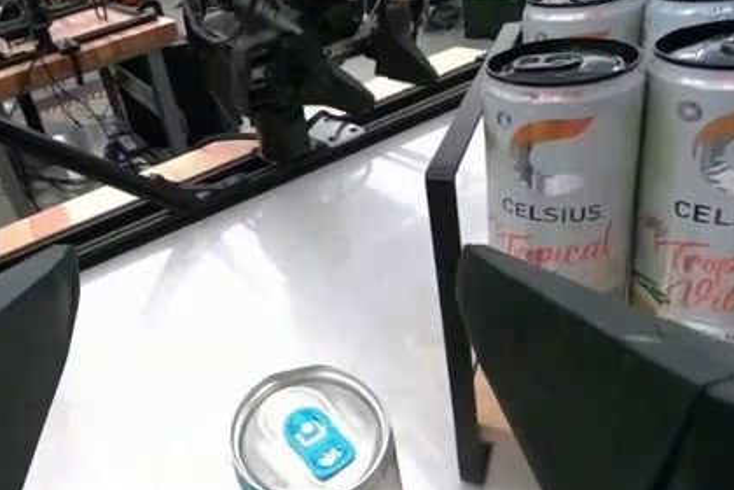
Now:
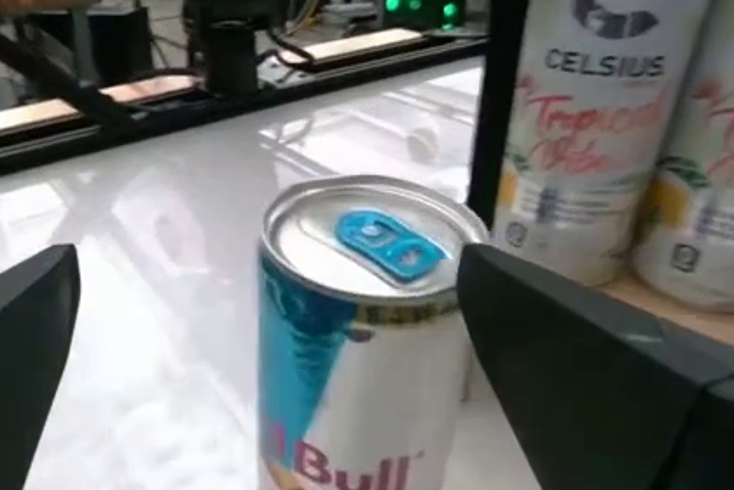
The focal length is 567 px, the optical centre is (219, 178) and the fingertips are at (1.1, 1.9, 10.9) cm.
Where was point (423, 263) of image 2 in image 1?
[340, 460]
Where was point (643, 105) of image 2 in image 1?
[591, 243]
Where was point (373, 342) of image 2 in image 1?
out of view
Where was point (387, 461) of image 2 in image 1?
out of view
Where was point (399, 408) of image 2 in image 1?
out of view
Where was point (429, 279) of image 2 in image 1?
[345, 473]
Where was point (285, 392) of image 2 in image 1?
out of view
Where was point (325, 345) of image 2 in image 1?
out of view
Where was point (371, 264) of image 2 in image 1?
[303, 465]
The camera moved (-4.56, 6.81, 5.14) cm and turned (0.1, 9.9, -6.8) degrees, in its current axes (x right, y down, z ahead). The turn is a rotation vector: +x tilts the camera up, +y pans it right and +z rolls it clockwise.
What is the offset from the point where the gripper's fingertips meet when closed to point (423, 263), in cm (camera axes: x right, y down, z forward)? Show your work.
Match in image 1: (340, 460)
Lens distortion: small
Without the rotation = (340, 460) rotated by (-0.1, -9.9, 6.8) degrees = (207, 463)
Parallax in x = 207 - 423 = -216 px
Pixels from centre = 207 - 219 = -12 px
Depth = (focal length × move right - pixels from centre × move ahead) / parallax = (567 × (-4.56) - (-12) × 5.14) / (-216) = (-2585.52 - (-61.68)) / (-216) = -2523.84 / (-216) = 11.7 cm
Right of the camera = (x - centre x) × depth / focal length = (423 - 219) × 11.7 / 567 = 4.2 cm
Down from the camera = (y - centre y) × depth / focal length = (263 - 178) × 11.7 / 567 = 1.8 cm
Offset = (right, down, depth) - fingertips = (4.2, 1.8, 11.7) - (1.1, 1.9, 10.9) = (3.1, -0.1, 0.8) cm
Between the fingers? maybe
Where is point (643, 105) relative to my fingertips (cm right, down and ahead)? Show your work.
Match in image 1: (591, 243)
Lens distortion: small
Without the rotation = (591, 243) rotated by (-0.1, -9.9, 6.8) degrees = (455, 273)
Parallax in x = 455 - 643 = -188 px
Pixels from centre = 455 - 219 = 236 px
Depth = (focal length × move right - pixels from centre × move ahead) / parallax = (567 × (-4.56) - 236 × 5.14) / (-188) = (-2585.52 - 1213.04) / (-188) = -3798.56 / (-188) = 20.2 cm
Right of the camera ≈ 15.4 cm
Down from the camera ≈ -2.6 cm
Offset = (right, down, depth) - fingertips = (15.4, -2.6, 20.2) - (1.1, 1.9, 10.9) = (14.3, -4.5, 9.3) cm
Between the fingers? no
